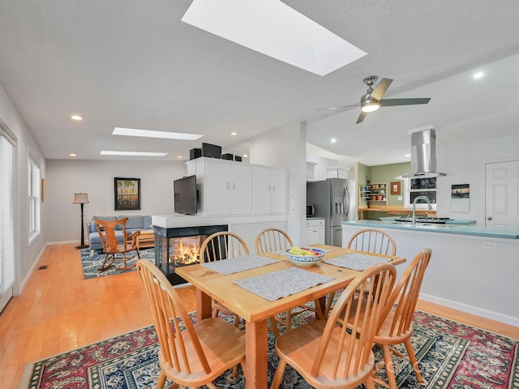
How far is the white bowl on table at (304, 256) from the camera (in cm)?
174.5
